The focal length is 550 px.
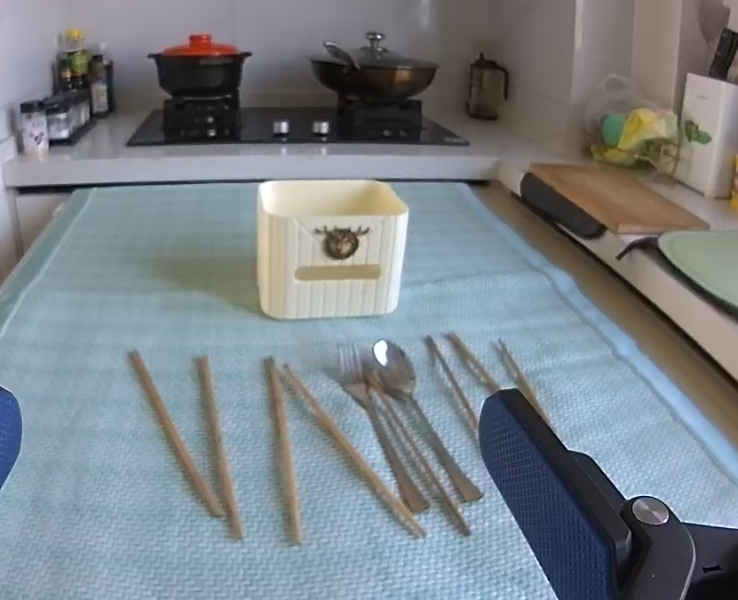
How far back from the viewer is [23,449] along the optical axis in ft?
1.260

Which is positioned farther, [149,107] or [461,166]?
[149,107]

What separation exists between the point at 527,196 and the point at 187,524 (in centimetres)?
84.7

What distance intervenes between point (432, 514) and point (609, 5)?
122.6 centimetres

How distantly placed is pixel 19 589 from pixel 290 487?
0.214 metres

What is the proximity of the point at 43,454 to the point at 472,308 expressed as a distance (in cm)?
50.5

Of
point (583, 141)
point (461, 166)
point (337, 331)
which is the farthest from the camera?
point (583, 141)

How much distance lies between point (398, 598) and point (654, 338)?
1.618 ft

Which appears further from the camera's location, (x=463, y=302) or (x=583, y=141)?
(x=583, y=141)

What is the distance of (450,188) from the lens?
3.539 feet

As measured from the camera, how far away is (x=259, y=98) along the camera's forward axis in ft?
4.892

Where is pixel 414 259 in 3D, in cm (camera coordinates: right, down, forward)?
(6.6, -5.8, 79.1)

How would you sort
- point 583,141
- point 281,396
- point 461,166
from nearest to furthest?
point 281,396 → point 461,166 → point 583,141

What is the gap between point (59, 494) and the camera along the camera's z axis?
35.4 centimetres

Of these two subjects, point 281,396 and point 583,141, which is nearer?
point 281,396

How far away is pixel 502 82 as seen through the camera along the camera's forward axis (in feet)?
4.816

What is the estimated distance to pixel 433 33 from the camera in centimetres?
151.4

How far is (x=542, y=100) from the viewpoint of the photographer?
51.38 inches

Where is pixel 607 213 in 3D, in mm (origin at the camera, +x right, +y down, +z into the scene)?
(382, -122, 803)

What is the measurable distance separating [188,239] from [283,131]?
1.461 ft

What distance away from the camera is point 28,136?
3.006ft

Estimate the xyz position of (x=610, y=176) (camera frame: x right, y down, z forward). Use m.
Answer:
(0.488, -0.224, 0.996)

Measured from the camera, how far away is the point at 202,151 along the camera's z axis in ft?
3.331
